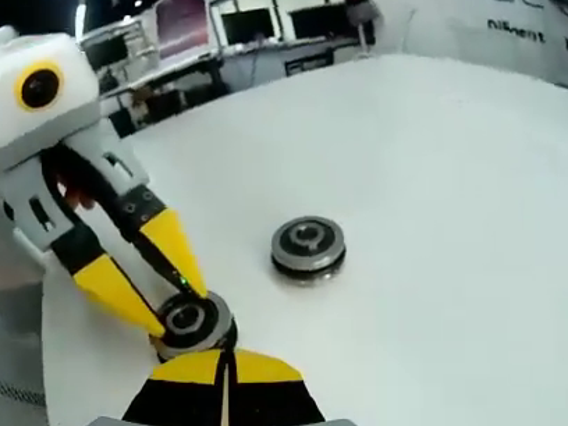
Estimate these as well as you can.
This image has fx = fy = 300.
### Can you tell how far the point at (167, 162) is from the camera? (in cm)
around 35.5 centimetres

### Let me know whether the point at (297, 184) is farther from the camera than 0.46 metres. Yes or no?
no

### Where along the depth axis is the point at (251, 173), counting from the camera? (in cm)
around 28.8 centimetres

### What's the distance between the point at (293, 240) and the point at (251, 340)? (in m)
around 0.058 metres

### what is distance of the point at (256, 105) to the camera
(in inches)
around 20.8 inches

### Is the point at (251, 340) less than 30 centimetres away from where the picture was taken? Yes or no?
yes

